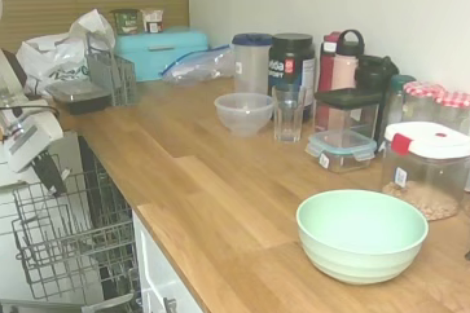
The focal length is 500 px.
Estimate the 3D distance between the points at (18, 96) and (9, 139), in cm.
10.8
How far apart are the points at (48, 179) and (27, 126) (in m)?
0.126
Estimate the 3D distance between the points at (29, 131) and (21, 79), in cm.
11.6
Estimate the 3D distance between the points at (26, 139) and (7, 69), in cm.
16.5
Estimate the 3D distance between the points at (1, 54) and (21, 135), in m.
0.185
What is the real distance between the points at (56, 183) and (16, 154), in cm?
12.5
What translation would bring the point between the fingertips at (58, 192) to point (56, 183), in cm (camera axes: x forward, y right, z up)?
-1.3, -0.2, 2.0
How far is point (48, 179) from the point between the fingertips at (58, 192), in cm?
3.8
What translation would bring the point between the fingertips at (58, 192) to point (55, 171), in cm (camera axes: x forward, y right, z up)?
-1.0, -0.5, 4.8
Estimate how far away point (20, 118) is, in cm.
111.2
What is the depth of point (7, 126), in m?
1.130
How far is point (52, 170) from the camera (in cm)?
116.6
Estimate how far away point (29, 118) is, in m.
1.104
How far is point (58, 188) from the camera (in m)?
1.171
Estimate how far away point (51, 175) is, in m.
1.161
